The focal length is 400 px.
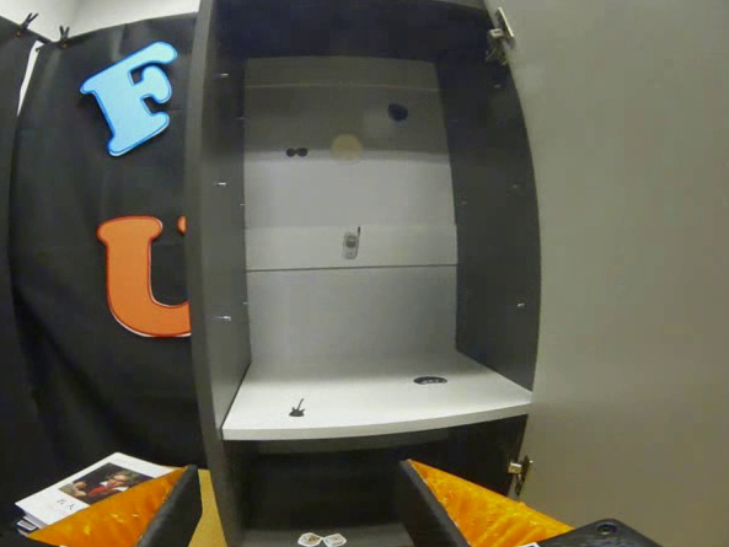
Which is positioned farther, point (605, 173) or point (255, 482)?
point (255, 482)

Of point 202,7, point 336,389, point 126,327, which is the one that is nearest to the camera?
point 202,7

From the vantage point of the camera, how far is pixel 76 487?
400mm

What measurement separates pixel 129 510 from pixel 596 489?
38.3 cm

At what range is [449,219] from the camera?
66.7 cm

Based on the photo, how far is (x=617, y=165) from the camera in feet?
0.934

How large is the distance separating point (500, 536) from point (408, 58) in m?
0.785

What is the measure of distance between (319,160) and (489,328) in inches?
16.09

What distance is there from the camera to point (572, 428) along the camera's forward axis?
0.334m

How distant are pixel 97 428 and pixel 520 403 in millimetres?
906

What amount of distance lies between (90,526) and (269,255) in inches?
22.35

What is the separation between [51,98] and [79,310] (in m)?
0.643

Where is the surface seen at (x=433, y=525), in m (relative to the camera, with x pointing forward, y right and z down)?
(0.100, 0.026, 0.090)

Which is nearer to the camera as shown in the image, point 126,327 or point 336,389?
point 336,389

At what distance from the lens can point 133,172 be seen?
0.765 meters

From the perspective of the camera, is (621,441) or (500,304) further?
(500,304)

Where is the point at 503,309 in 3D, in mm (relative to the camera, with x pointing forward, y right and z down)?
(510, 190, 52)

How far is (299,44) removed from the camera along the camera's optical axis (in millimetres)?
569

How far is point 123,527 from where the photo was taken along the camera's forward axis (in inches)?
2.98

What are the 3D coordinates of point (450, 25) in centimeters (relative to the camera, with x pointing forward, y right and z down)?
(46.8, 14.5, -42.0)

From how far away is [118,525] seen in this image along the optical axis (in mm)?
76

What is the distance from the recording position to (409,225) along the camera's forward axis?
2.153 ft

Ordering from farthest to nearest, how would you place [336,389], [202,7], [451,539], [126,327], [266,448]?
[126,327], [266,448], [336,389], [202,7], [451,539]
